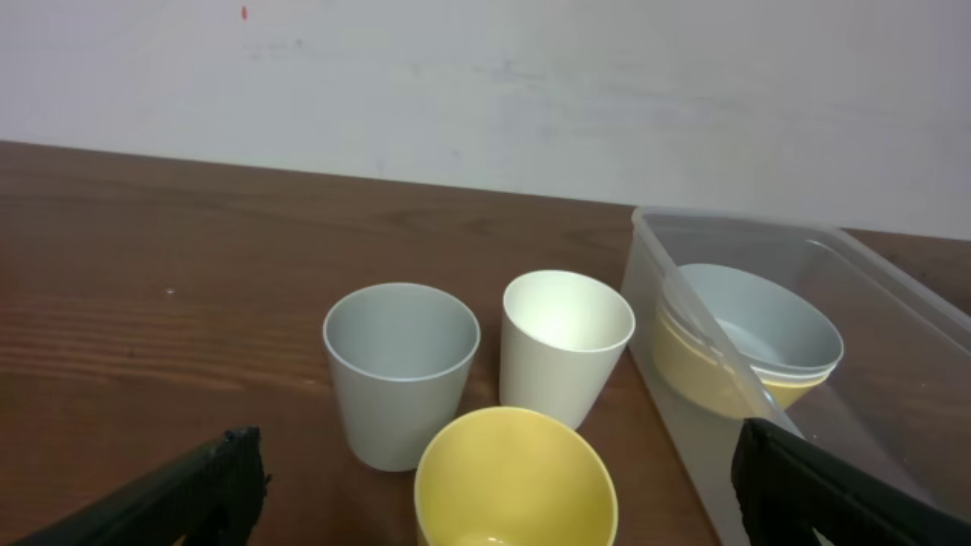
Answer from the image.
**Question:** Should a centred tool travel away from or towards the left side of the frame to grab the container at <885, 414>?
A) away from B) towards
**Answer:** A

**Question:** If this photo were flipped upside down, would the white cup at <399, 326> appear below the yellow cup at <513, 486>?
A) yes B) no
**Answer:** A

